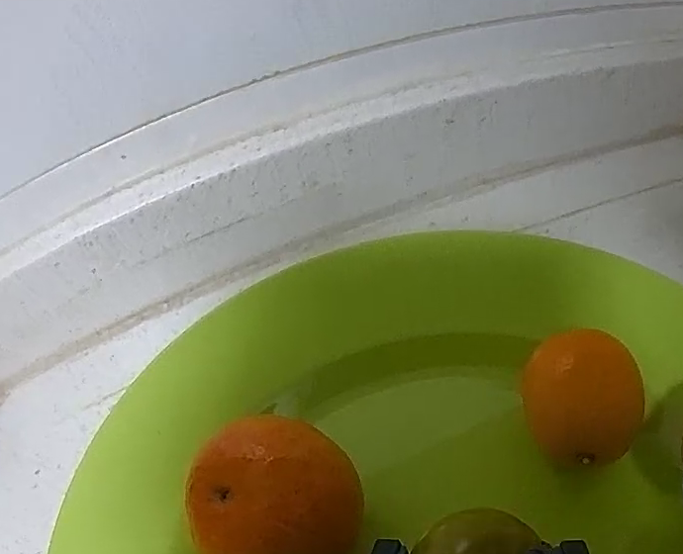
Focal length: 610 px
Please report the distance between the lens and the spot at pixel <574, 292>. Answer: About 17 centimetres.
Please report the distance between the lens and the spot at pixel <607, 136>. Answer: About 24 centimetres.
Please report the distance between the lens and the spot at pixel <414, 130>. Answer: About 21 centimetres.
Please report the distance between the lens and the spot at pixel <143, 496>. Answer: About 15 centimetres.
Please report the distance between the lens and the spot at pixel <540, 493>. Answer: About 14 centimetres.
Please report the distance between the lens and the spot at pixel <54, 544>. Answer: About 14 centimetres.
